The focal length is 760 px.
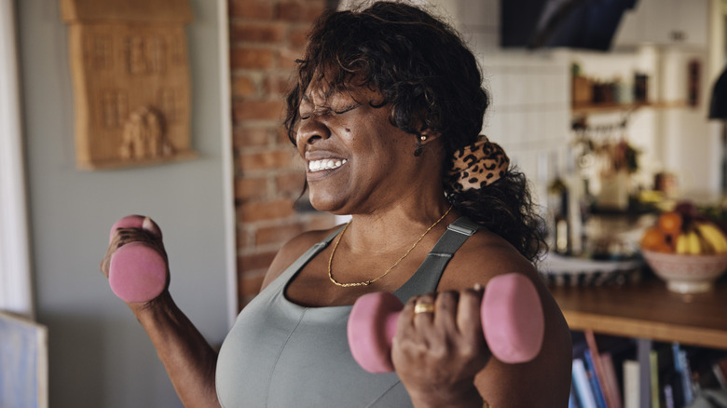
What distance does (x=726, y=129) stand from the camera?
6.36 m

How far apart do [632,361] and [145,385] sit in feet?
4.74

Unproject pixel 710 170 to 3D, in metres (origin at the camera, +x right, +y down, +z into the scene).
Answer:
(2.85, -0.27, 6.21)

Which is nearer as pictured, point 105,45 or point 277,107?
point 105,45

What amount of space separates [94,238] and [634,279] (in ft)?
5.60

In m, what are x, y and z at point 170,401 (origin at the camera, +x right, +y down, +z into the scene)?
(-0.58, 0.59, 2.27)

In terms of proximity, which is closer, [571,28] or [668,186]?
[571,28]

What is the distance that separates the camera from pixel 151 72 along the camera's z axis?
81.9 inches

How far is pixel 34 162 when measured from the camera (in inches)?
74.6

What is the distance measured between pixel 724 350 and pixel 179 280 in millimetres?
1765

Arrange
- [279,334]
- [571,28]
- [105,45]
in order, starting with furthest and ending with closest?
[571,28] > [105,45] > [279,334]

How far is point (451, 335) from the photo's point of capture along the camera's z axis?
0.63 meters

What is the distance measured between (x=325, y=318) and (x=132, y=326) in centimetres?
136

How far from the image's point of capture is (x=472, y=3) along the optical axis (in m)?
3.36

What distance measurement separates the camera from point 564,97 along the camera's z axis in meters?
4.04

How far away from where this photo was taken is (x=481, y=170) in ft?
3.54

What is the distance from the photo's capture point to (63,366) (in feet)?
6.60

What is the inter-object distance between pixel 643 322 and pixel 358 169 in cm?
138

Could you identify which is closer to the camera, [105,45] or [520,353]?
[520,353]

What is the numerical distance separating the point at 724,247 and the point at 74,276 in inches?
75.8

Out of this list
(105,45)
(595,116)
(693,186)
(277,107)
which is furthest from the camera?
(693,186)

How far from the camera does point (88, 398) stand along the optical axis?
6.79 ft

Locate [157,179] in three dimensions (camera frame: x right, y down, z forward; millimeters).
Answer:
(-591, -71, 2166)
